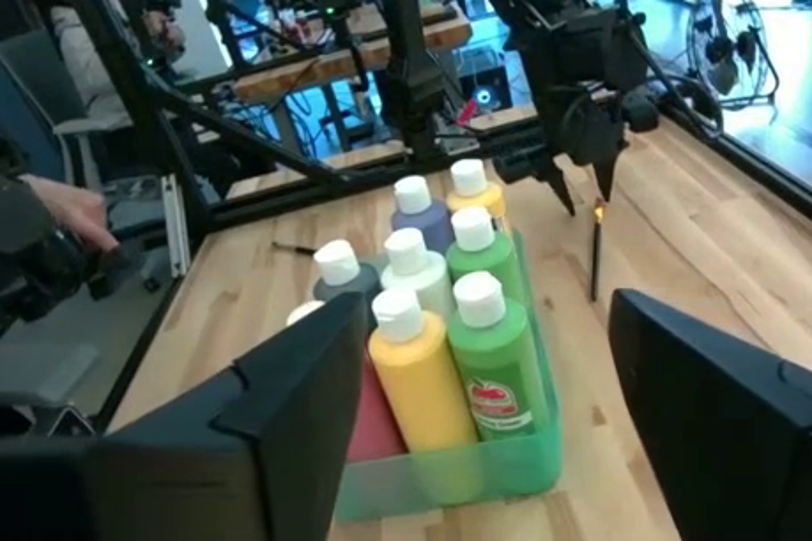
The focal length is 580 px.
How far must the end effector travel sideways and vertically to aim directly at the yellow bottle seen at [411, 356]? Round it.
Move 0.03 m to the left and 0.14 m down.

How much more must the gripper move forward for its fingers to be level with the lavender-blue bottle seen at [423, 214]? Round it.
That'd be 0.35 m.

which way to nudge the arm for the lavender-blue bottle seen at [423, 214], left or right
Left for the lavender-blue bottle seen at [423, 214].

How deep is the yellow bottle seen at [411, 356] relative to the fingertips, in the gripper's pointing direction? Round it.
That'd be 0.19 m.

